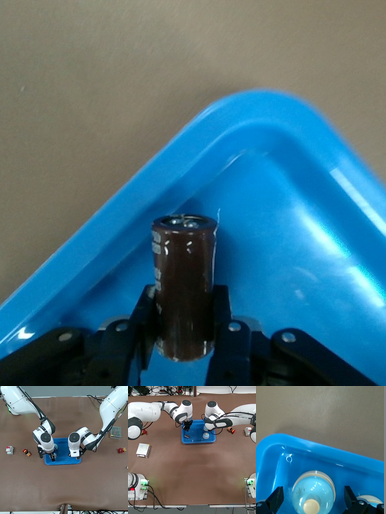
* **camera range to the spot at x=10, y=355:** 10.2 centimeters
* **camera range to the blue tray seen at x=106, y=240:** 13.7 centimeters
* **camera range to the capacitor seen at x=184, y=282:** 12.8 centimeters
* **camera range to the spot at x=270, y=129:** 12.8 centimeters
